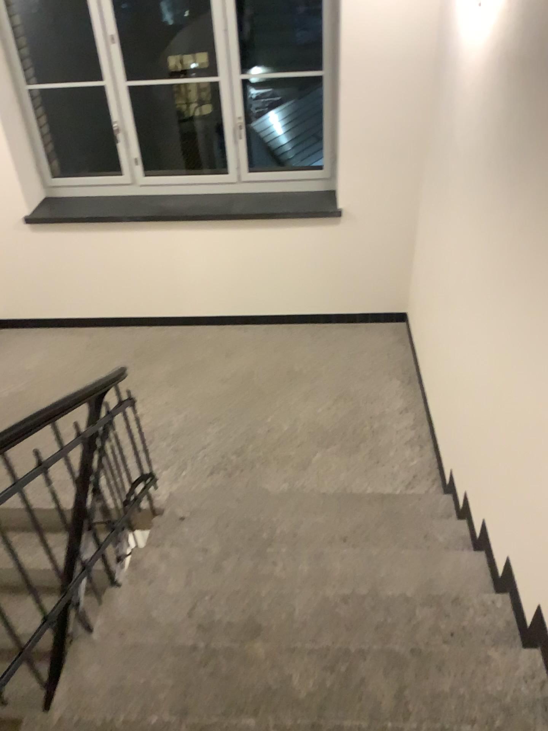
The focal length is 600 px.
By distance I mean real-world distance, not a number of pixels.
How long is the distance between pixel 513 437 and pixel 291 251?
2725 millimetres

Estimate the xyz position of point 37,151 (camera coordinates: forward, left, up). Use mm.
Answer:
(4527, 1773, 1552)

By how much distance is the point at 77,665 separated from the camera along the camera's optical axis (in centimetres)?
198

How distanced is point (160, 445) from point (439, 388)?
1787mm

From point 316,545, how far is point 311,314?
8.28 feet

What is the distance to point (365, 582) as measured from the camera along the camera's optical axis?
243cm

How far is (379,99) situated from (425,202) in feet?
2.38

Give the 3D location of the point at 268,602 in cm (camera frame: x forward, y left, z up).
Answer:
(232, 2, -94)

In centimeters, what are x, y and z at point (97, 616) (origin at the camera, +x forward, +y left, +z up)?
(225, 66, -97)

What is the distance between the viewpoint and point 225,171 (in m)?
4.56

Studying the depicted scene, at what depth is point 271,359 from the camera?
4.57 meters

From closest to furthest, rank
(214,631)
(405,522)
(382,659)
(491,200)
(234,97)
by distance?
1. (382,659)
2. (214,631)
3. (491,200)
4. (405,522)
5. (234,97)

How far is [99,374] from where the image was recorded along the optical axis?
4.52 m

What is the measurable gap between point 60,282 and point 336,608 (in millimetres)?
3639

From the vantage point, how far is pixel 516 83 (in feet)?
7.18

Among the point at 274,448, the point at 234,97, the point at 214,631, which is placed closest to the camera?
the point at 214,631

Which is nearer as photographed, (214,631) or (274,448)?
(214,631)

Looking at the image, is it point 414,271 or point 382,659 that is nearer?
point 382,659

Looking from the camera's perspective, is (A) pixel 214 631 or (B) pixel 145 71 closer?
(A) pixel 214 631

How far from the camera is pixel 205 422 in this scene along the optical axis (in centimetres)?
406

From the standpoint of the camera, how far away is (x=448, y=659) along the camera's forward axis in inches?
77.2

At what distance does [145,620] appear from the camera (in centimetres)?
224

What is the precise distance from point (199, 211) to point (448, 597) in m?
3.26
